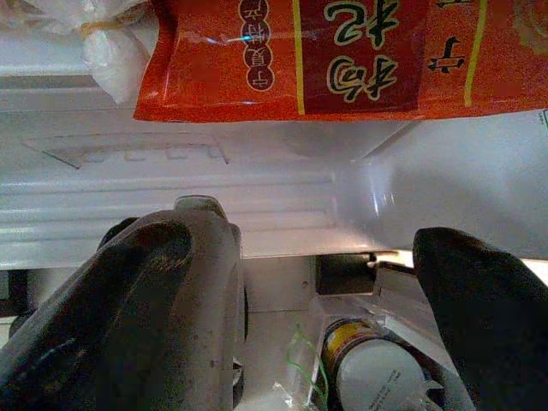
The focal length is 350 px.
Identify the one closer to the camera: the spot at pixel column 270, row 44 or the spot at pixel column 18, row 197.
the spot at pixel column 270, row 44
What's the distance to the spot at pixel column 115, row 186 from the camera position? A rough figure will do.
roughly 425 millimetres
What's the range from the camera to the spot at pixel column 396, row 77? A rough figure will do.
roughly 117 millimetres
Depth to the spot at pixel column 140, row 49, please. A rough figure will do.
roughly 121 millimetres
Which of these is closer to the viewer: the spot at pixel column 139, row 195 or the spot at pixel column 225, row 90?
the spot at pixel column 225, row 90
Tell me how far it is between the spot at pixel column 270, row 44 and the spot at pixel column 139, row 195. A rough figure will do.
roughly 354 millimetres
